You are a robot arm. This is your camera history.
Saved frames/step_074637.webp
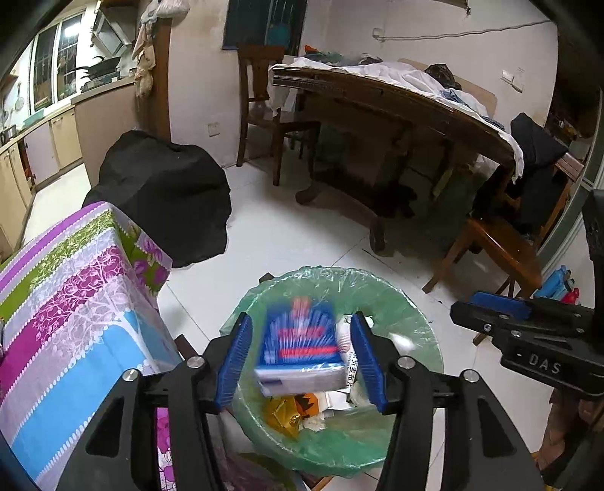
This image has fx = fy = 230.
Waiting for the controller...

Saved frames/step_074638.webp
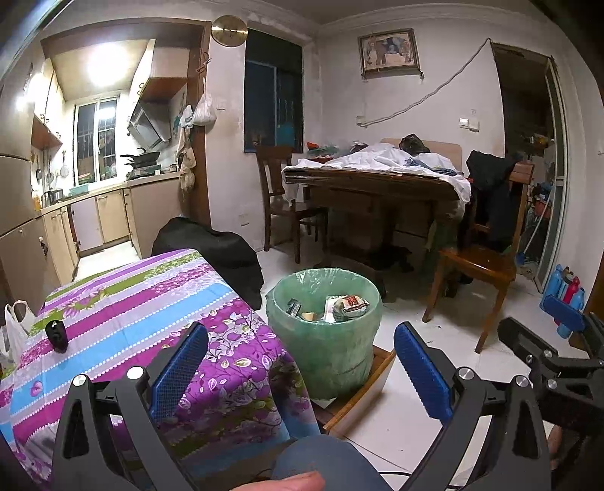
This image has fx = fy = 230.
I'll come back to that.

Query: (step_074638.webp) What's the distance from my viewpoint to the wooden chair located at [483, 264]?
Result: approx. 80 cm
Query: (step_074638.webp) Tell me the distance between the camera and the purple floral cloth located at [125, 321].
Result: approx. 35 cm
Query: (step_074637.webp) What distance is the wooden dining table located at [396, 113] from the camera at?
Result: approx. 47 cm
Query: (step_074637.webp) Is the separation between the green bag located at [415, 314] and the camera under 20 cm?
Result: no
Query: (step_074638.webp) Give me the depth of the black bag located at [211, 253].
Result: approx. 132 cm
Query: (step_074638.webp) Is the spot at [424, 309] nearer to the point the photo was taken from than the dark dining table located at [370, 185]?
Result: no
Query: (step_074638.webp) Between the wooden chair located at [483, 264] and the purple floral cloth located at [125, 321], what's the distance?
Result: approx. 124 cm
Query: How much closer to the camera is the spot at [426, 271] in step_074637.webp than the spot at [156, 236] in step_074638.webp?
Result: 58 cm
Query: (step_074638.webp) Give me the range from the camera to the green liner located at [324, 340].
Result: approx. 40 cm
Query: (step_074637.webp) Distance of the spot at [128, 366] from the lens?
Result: approx. 15 cm
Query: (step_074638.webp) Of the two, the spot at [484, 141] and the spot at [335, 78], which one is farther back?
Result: the spot at [335, 78]
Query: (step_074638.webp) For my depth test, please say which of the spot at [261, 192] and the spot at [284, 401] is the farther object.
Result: the spot at [261, 192]
